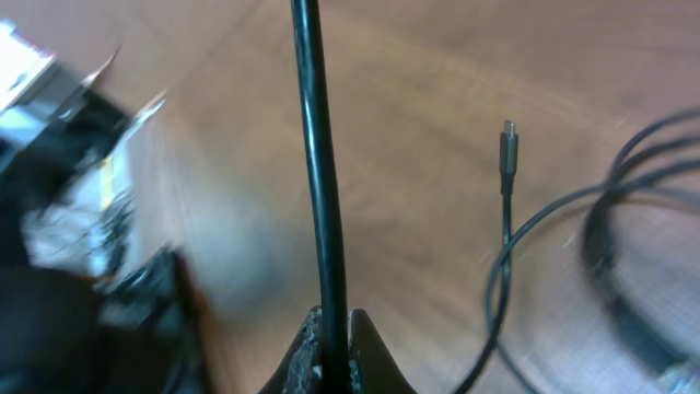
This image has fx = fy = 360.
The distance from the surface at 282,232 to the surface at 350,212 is 3.0 inches.
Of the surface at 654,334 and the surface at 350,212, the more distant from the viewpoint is the surface at 350,212.
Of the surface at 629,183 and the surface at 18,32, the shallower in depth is the surface at 629,183.
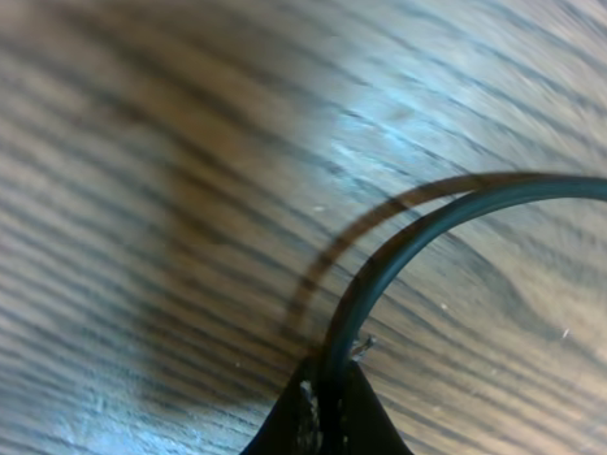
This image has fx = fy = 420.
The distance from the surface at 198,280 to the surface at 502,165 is 2.8 inches.
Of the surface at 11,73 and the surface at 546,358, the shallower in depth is the surface at 11,73.
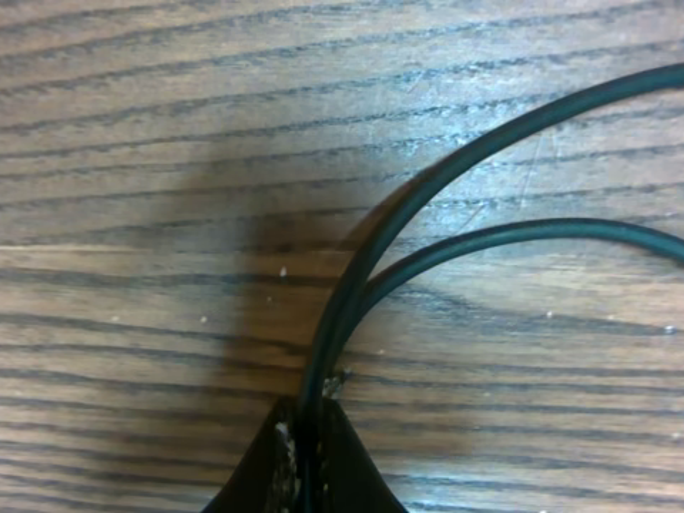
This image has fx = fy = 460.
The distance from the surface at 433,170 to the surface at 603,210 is 1.4 inches.
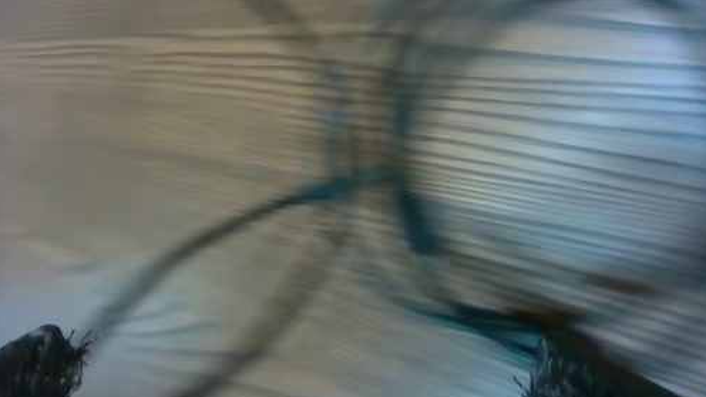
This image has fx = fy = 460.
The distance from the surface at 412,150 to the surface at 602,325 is 3.5 inches.
